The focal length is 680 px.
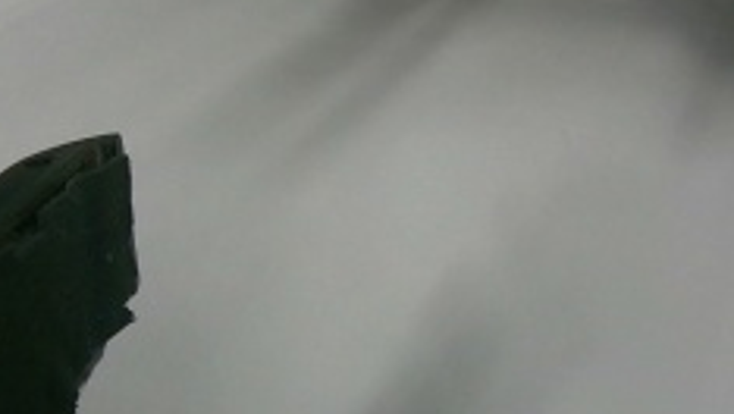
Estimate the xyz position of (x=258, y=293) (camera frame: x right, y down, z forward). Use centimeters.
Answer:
(-2.9, 2.3, 19.1)

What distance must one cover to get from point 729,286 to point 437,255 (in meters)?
0.102

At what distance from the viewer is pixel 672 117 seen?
274mm

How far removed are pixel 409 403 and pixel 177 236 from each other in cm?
7.9

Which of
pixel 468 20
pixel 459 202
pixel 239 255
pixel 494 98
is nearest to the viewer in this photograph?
pixel 239 255

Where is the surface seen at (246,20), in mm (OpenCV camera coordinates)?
(-46, -71, 256)

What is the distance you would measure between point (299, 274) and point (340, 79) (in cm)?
8.2

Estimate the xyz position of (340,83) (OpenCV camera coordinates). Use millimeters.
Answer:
(-10, -45, 246)

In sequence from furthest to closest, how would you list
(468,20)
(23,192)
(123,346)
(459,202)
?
1. (468,20)
2. (459,202)
3. (123,346)
4. (23,192)

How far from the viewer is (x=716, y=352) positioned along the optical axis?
0.210 m

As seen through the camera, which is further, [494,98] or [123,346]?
[494,98]

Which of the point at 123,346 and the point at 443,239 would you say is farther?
the point at 443,239

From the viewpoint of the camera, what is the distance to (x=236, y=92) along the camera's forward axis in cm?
23.3

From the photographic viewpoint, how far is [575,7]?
0.308 m

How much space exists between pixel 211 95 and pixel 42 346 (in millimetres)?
169

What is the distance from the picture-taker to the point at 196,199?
0.672 ft

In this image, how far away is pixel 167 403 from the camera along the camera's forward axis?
0.170 metres

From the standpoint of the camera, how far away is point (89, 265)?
0.256 feet

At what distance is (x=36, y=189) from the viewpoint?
7.2 centimetres

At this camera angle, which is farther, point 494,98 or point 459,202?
point 494,98

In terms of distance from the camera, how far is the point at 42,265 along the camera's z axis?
0.229 ft

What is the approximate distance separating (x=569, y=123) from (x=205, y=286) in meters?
0.150

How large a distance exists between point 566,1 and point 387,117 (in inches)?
5.00
